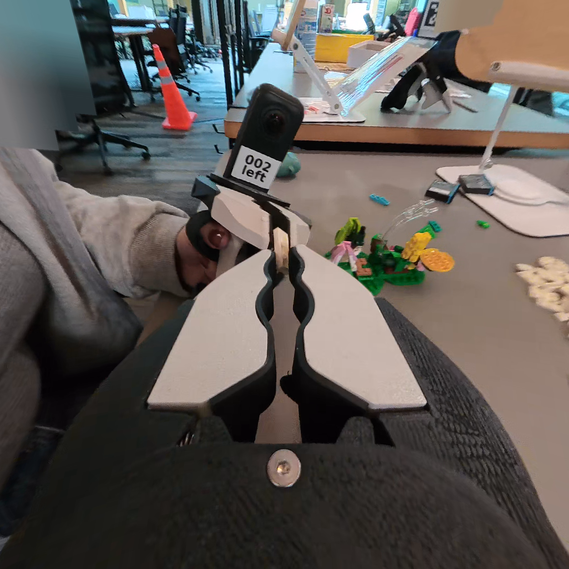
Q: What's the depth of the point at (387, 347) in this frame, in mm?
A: 78 mm
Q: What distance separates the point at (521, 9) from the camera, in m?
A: 0.354 m
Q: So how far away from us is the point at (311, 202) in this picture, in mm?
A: 429 mm
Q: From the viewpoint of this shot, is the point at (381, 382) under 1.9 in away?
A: no
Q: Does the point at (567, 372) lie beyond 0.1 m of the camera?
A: yes
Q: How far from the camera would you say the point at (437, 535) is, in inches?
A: 1.7 in
